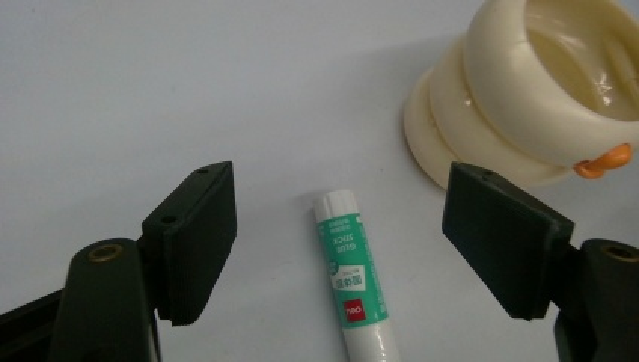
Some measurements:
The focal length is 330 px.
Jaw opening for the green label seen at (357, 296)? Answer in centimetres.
2.3 centimetres
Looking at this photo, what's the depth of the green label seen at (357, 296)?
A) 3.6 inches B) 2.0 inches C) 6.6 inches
C
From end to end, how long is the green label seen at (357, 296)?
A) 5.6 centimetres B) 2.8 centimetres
A
